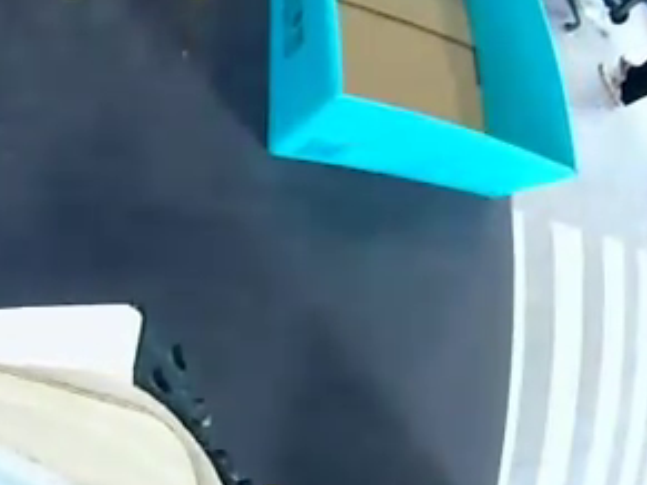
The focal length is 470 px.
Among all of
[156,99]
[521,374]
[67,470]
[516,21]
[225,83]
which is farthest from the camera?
[521,374]

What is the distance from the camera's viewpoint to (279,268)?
445mm

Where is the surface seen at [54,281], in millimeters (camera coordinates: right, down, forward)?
(-229, 28, 354)

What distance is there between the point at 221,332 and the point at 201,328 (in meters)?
0.019

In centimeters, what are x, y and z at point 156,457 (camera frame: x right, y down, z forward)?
(-2.8, 3.6, 7.0)

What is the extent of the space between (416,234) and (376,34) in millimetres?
247

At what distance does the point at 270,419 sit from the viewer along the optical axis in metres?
0.421

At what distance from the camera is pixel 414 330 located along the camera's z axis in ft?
1.650

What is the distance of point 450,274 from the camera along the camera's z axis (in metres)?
0.534

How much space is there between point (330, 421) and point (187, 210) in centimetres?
25.0

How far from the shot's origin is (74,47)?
388 mm

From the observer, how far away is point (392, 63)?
21.11 inches

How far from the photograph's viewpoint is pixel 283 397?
0.430m

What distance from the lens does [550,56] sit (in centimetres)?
47.8

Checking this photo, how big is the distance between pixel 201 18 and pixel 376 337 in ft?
1.254

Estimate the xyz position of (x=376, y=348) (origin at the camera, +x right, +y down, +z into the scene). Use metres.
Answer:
(0.057, 0.108, 0.480)

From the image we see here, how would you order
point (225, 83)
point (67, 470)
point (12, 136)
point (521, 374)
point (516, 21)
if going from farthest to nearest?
point (521, 374)
point (516, 21)
point (225, 83)
point (12, 136)
point (67, 470)

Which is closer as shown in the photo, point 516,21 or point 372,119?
point 372,119

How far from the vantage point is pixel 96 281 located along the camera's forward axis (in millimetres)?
370

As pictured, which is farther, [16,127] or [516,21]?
[516,21]

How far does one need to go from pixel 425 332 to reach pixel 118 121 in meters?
0.386

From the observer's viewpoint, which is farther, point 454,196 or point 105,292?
point 454,196

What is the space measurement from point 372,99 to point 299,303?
0.245 m
